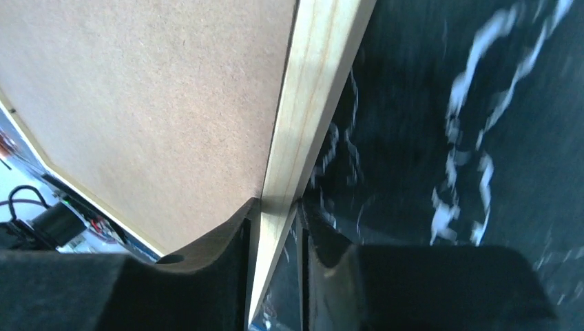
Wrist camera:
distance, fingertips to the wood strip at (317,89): 7.1 centimetres.
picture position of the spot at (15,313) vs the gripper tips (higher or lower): Lower.
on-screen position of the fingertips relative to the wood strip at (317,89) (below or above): Below.
